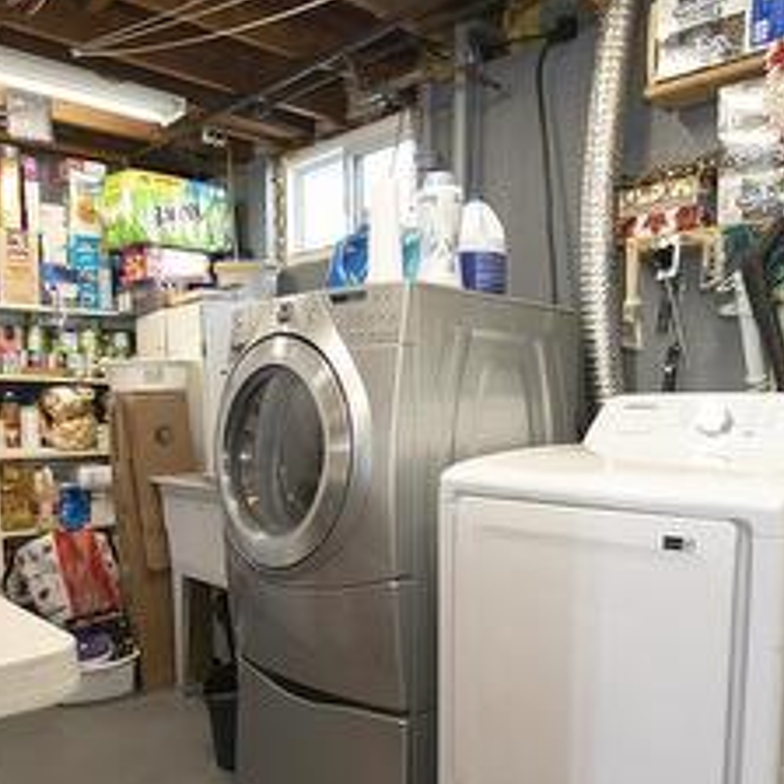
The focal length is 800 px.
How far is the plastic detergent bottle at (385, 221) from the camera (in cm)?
214.3
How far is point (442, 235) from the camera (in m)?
2.168
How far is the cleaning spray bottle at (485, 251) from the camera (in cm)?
223.0
